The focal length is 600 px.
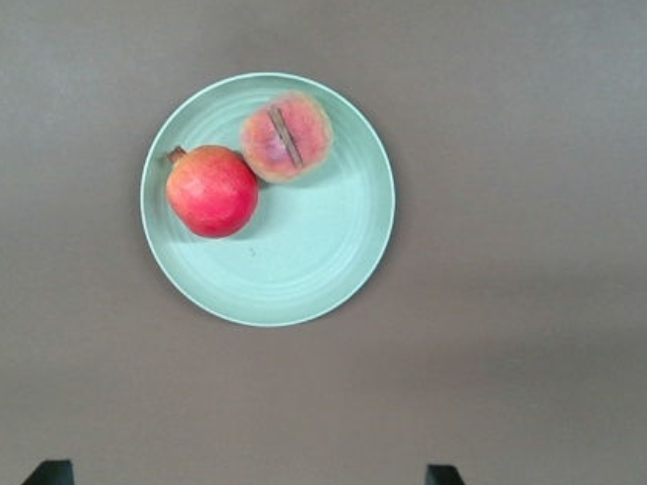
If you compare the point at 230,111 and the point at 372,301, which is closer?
the point at 230,111

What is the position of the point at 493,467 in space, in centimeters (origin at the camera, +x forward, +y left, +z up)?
(59.5, -16.9, -22.4)

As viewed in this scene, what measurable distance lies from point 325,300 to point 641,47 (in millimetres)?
362

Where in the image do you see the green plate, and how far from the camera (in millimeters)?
(306, 260), 562 millimeters

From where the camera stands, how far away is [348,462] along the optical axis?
0.59 m

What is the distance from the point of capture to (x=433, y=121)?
1.811ft

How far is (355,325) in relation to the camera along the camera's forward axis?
574 millimetres

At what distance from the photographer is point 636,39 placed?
0.55 metres

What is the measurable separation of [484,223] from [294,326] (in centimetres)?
20.3

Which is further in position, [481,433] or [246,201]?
[481,433]

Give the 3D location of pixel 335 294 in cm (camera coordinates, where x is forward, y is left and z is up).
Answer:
(55.1, -1.1, -4.8)

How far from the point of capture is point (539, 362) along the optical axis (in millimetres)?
583

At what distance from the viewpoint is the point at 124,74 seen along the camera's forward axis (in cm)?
53.7

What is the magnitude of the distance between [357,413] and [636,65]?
41.1cm

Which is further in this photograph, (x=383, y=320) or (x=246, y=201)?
(x=383, y=320)

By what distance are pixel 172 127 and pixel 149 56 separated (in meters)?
0.07

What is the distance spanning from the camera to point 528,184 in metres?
0.56

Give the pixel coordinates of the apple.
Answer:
(210,190)

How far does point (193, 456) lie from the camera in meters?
0.59
